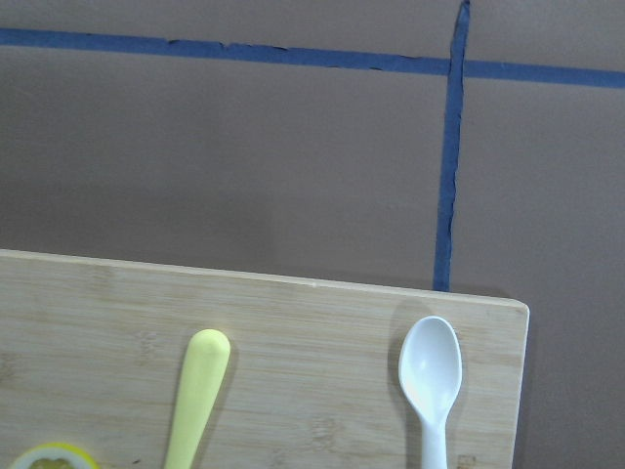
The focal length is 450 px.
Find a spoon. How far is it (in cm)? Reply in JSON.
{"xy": [431, 361], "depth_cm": 24.2}
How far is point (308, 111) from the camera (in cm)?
26.3
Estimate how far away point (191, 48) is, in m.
0.261
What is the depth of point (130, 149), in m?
0.262
